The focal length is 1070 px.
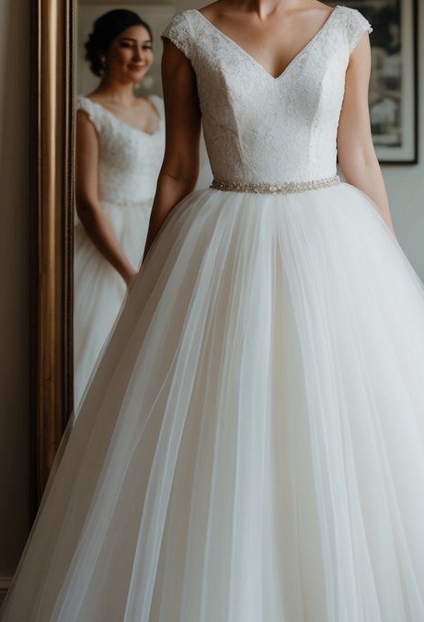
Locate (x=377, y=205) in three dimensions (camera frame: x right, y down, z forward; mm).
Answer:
(375, -238, 2406)

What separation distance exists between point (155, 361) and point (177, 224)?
33 centimetres

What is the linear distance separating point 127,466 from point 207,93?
825mm

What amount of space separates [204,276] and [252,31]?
0.59m

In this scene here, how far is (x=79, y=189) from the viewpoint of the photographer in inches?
103

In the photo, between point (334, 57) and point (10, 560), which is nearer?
point (334, 57)

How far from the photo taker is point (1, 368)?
2725 millimetres

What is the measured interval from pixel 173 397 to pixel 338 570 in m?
0.45

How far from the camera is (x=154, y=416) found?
210 centimetres

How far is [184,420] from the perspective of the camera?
2.07m

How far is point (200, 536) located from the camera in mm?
1977

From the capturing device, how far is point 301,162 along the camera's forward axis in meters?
2.27

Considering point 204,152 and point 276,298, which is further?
point 204,152

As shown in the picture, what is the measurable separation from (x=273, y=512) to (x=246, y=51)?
0.98m

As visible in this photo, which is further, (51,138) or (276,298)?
(51,138)

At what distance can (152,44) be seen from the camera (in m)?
2.55

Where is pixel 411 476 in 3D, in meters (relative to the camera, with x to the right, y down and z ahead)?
(0.38, 0.31, 2.04)

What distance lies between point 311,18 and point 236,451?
100cm

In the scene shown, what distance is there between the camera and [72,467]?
2283mm

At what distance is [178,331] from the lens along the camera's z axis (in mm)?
2143

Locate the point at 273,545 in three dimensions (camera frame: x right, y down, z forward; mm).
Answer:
(114, 427, 1989)
